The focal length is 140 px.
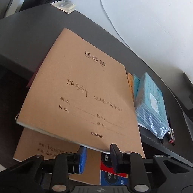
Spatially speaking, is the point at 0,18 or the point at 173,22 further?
the point at 173,22

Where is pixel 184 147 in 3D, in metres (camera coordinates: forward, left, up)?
(0.402, -0.313, -0.172)

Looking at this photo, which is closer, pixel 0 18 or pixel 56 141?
pixel 56 141

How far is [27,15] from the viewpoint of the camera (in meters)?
0.268

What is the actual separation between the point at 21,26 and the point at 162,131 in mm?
357

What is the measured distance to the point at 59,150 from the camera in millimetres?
261

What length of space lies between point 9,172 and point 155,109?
28.9cm

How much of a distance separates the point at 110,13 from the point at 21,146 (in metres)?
0.572

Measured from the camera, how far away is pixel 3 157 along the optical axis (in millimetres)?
202

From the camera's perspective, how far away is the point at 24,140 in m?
0.226

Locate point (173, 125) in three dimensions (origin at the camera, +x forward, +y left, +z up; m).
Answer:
(0.434, -0.268, -0.095)

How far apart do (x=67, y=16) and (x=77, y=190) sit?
1.567ft

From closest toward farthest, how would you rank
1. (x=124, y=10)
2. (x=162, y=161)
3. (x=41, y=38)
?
(x=162, y=161), (x=41, y=38), (x=124, y=10)

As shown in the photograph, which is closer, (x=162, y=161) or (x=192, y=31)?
(x=162, y=161)

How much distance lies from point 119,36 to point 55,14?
0.326 meters

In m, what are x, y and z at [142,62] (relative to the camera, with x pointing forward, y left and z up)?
(0.639, -0.216, 0.168)

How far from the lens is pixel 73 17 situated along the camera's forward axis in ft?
1.410

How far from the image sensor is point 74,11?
485 mm

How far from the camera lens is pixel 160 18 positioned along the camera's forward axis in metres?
0.509

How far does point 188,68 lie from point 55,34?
0.697 meters

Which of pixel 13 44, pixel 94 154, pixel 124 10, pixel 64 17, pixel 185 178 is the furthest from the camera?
pixel 124 10

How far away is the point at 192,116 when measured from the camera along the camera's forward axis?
0.678 m

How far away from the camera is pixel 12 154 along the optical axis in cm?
21.7
